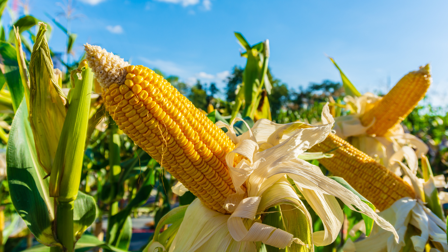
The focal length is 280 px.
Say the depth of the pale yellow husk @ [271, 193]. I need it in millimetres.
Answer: Roughly 274 mm.
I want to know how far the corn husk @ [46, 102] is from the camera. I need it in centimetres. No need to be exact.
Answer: Roughly 27 cm.
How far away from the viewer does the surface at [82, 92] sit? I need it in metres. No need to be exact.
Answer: Roughly 0.27 m.
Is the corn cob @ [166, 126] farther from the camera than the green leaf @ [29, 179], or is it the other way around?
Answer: The green leaf.
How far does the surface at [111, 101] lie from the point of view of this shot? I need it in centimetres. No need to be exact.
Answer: Roughly 22 cm.
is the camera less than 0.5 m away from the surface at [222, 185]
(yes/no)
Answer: Yes.
